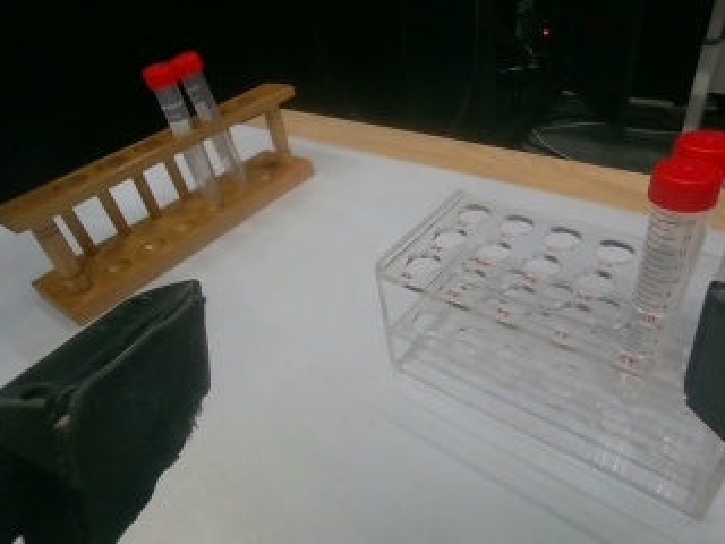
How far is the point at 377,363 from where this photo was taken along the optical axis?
0.280 metres

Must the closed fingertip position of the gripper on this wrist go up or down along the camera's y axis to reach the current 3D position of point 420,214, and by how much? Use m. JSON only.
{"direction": "up", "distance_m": 0.053}

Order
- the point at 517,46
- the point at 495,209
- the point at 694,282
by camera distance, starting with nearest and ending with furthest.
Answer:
the point at 694,282, the point at 495,209, the point at 517,46

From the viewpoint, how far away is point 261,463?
242mm

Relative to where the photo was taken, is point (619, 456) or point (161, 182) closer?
point (619, 456)

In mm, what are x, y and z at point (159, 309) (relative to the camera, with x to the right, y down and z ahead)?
(-31, 6, 77)

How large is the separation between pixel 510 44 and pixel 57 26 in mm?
1389

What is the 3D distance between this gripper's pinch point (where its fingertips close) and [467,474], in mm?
140

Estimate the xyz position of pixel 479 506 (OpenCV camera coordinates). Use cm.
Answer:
(5.0, 10.0, 20.6)

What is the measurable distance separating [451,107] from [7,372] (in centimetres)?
147.7

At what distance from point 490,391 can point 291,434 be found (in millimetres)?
104

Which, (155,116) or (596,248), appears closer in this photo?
(596,248)

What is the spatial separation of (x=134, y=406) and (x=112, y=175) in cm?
31.8

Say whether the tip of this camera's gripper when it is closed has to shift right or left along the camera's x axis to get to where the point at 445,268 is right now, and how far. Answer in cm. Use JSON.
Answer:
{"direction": "right", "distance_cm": 2.2}

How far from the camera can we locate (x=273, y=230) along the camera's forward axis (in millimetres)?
412

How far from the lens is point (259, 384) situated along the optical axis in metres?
0.283

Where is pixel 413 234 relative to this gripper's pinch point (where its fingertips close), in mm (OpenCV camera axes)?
(9, -25, 132)

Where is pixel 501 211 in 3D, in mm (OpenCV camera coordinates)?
(73, -31, 253)

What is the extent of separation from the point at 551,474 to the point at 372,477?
3.15 inches

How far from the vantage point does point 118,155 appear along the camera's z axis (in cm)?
36.2

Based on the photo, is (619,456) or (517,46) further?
(517,46)

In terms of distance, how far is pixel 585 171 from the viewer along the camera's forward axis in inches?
17.54

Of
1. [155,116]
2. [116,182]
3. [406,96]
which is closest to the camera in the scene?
[116,182]

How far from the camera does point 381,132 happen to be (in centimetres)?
59.1

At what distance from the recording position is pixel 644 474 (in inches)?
7.93

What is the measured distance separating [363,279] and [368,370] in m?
0.081

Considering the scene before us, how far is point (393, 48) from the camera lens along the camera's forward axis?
154.0cm
